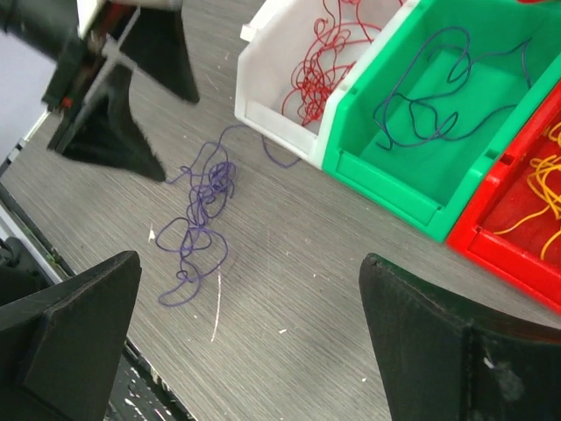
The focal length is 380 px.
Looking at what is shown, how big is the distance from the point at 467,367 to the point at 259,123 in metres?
0.335

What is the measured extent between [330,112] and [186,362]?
270 millimetres

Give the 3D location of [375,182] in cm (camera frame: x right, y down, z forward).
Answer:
(7.8, -2.3, 31.9)

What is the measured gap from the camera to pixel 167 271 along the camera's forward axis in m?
0.405

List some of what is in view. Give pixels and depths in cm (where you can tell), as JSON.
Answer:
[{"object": "white bin", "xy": [268, 101], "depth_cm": 41.5}, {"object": "bench", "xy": [343, 289], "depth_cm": 33.8}, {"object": "green bin", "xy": [387, 189], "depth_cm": 31.4}, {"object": "red bin", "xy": [531, 263], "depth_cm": 26.0}, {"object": "dark blue strand", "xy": [415, 100]}]

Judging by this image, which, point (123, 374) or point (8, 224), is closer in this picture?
point (123, 374)

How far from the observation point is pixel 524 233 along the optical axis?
304 mm

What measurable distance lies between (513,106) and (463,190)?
0.412ft

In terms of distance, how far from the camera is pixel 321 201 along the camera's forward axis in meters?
0.374

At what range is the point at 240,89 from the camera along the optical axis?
38.3 cm

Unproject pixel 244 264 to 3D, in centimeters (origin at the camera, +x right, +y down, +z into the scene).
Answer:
(-3.6, 5.4, 37.7)

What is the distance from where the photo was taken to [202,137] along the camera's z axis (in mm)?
452

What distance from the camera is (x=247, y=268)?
0.375 meters

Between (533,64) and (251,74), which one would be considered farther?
(251,74)

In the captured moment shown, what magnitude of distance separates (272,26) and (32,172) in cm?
42.3

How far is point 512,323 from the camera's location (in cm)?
8.3

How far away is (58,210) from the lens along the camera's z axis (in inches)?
19.56

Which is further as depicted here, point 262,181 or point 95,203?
point 95,203
